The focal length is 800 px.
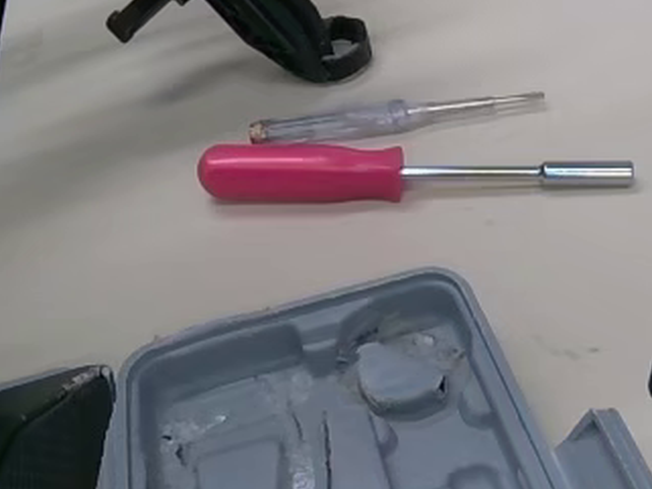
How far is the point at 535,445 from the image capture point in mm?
219

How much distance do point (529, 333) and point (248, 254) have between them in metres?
0.120

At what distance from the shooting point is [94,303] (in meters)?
0.327

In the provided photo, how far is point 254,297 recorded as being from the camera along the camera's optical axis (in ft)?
1.022

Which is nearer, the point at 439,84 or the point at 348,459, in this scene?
the point at 348,459

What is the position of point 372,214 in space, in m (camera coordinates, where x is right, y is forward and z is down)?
(0.019, 0.334, -0.012)

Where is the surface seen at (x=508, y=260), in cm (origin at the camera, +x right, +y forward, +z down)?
(6.8, 29.9, 0.6)

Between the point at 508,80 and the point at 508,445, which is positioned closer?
the point at 508,445

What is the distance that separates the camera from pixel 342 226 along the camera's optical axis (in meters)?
0.333

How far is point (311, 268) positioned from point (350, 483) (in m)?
0.110

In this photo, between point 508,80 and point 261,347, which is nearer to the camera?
point 261,347

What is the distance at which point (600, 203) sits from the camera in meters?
0.312

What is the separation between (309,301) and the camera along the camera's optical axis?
0.272 m

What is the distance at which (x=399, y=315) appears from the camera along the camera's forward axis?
27.2 centimetres

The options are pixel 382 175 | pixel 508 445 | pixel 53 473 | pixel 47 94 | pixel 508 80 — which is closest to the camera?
pixel 53 473

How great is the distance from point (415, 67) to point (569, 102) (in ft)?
0.266

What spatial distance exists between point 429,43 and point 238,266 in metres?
0.172

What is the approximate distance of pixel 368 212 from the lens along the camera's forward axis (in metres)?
0.336

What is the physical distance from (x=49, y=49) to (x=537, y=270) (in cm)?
35.2

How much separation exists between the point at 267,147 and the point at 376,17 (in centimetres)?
14.5

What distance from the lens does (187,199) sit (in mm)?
366

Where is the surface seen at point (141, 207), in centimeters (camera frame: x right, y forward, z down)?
(-8.4, 36.7, -1.6)

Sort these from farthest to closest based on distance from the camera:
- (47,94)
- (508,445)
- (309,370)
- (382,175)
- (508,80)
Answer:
(47,94), (508,80), (382,175), (309,370), (508,445)
